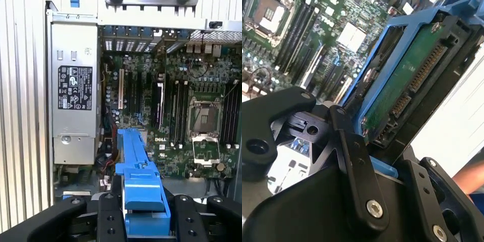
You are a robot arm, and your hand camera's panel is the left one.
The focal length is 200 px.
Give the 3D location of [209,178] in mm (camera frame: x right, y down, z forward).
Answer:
(223, 146, 500)

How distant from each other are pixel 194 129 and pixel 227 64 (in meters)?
0.164

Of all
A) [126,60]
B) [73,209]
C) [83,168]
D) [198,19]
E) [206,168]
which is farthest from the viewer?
[206,168]

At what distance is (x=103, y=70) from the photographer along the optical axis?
41.0 cm

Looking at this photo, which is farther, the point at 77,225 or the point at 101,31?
the point at 101,31

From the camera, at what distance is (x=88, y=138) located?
0.313 m

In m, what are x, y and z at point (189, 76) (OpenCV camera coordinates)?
(0.154, -0.099, 0.452)

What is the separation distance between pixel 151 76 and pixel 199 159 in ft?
0.743

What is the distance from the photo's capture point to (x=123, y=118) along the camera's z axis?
1.505 ft

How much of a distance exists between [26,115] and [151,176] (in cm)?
43.8

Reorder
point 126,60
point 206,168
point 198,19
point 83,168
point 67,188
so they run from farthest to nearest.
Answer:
point 206,168 > point 126,60 > point 83,168 > point 67,188 > point 198,19

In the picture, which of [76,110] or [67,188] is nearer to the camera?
[76,110]

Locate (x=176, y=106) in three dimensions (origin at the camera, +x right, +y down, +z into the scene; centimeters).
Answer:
(12.5, -3.3, 45.6)

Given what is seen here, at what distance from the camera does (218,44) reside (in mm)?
417

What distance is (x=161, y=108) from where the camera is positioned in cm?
38.8

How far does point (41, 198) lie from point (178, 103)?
0.415 meters

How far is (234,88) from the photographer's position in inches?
18.13

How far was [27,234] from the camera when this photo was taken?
3.11 inches

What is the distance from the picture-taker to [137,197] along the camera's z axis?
10.1 centimetres

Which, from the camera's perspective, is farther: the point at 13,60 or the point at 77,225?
the point at 13,60

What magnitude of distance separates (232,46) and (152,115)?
0.763 feet

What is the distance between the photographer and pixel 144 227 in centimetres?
10.0

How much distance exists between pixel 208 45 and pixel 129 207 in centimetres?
41.6
